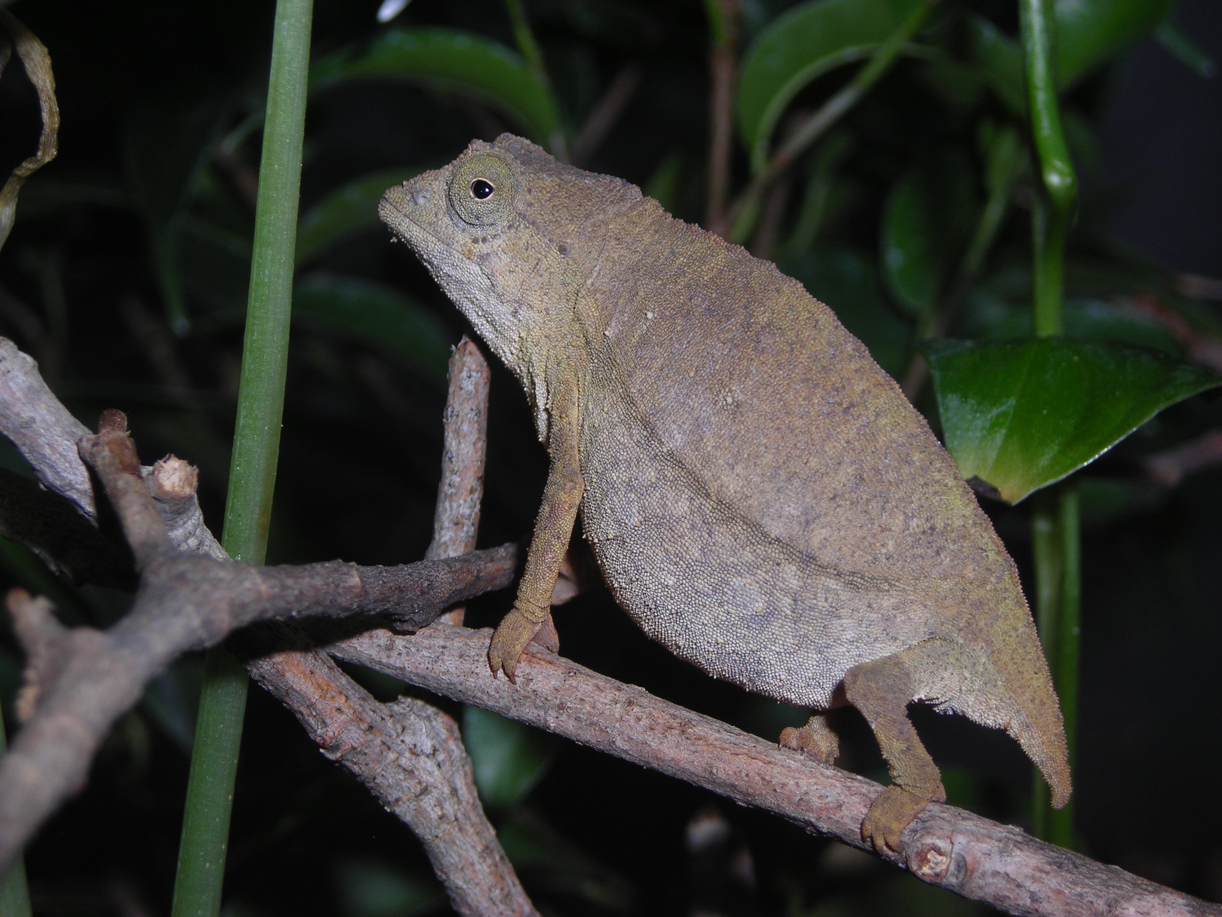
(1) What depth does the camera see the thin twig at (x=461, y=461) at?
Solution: 8.1 centimetres
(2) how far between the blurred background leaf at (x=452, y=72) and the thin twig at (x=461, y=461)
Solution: 5.6 centimetres
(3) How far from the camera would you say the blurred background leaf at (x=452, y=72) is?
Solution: 12.0 centimetres
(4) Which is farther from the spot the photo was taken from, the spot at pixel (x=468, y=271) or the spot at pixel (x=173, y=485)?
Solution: The spot at pixel (x=468, y=271)
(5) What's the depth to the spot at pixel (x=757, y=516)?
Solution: 7.9 centimetres
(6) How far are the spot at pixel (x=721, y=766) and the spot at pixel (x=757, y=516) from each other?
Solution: 1.7 centimetres
